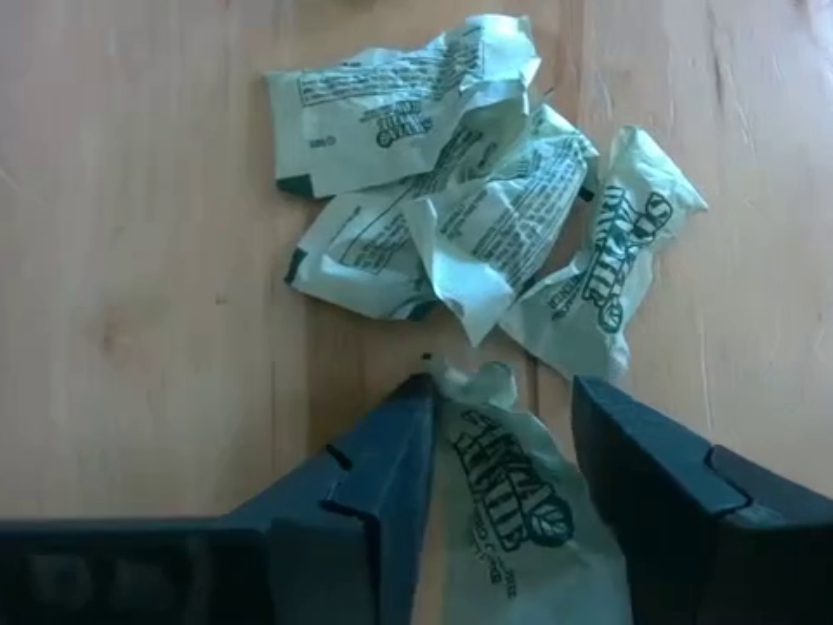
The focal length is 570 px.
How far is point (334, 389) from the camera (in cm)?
10.7
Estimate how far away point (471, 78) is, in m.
0.108
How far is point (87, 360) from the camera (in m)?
0.099
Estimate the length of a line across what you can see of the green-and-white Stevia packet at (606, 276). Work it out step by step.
Real size: about 5.0 cm
Edges: (551, 364), (675, 166)
Apparent size = sqrt((675 - 551)^2 + (364 - 166)^2) = 234 px
